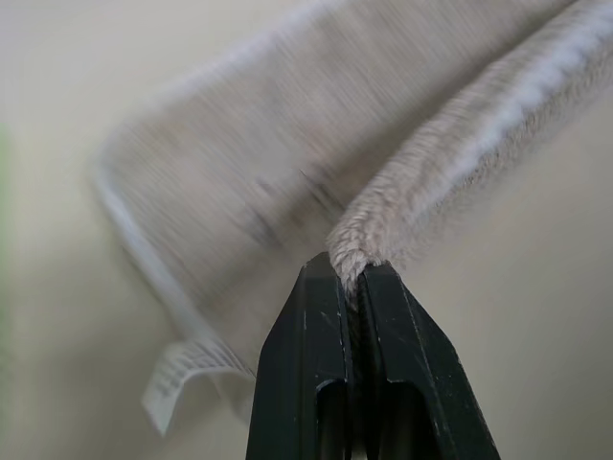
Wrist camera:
Seen from the camera, which is farther off, point column 465, row 384 or point column 473, row 135?
A: point column 465, row 384
B: point column 473, row 135
B: point column 473, row 135
distance camera point column 406, row 62
A: 41 cm
B: 27 cm
C: 18 cm
C: 18 cm
Please give distance of point column 107, row 231 from point column 465, row 384.
A: 14 cm
B: 21 cm
C: 31 cm
A: 14 cm
